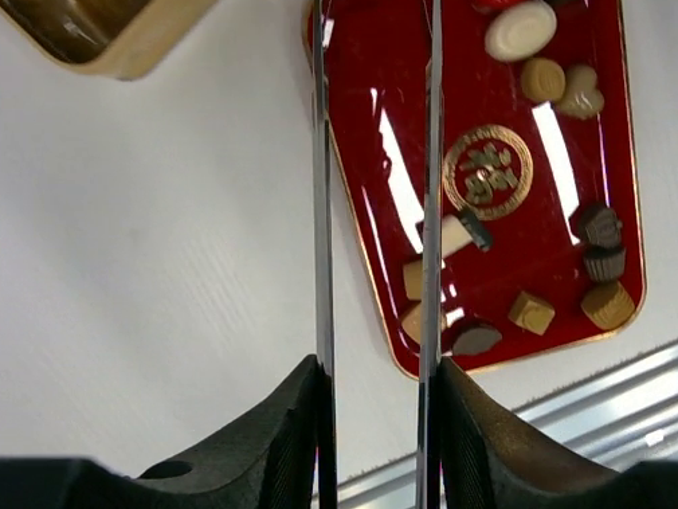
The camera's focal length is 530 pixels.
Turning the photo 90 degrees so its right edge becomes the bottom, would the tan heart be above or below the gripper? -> Below
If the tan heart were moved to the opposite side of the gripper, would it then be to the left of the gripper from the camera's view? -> Yes
